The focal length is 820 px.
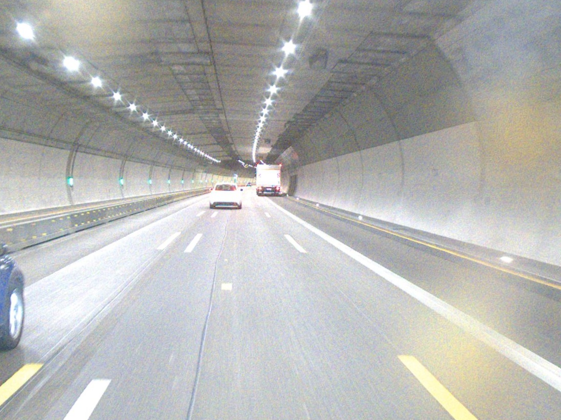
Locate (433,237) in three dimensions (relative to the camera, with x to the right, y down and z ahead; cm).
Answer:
(418, 71, 2267)

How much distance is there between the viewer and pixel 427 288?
40.1 feet

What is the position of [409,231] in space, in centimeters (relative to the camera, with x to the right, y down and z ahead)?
(396, 61, 2541)

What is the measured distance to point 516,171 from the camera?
724 inches

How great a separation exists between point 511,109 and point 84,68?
1451 centimetres

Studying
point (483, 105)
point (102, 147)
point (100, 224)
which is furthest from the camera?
point (102, 147)

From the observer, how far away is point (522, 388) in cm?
638

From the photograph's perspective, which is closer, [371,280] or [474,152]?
[371,280]

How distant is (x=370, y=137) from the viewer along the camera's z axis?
36261mm

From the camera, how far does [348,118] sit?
39299mm

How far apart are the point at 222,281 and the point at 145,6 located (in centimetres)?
796

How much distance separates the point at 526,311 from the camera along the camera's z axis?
10147mm

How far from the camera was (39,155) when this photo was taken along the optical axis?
3868 cm

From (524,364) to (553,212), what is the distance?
9.60 m

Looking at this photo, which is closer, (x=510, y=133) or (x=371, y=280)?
(x=371, y=280)

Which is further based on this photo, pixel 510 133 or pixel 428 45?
pixel 428 45

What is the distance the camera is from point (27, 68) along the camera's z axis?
25.3 meters

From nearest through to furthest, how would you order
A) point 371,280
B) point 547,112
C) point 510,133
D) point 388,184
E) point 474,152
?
point 371,280, point 547,112, point 510,133, point 474,152, point 388,184

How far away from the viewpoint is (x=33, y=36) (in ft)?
64.5

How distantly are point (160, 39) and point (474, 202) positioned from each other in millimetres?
9402

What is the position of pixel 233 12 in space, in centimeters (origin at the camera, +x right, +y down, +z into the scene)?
(-108, -436, 1875)

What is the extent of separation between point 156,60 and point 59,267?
13673 mm

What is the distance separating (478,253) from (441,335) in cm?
924
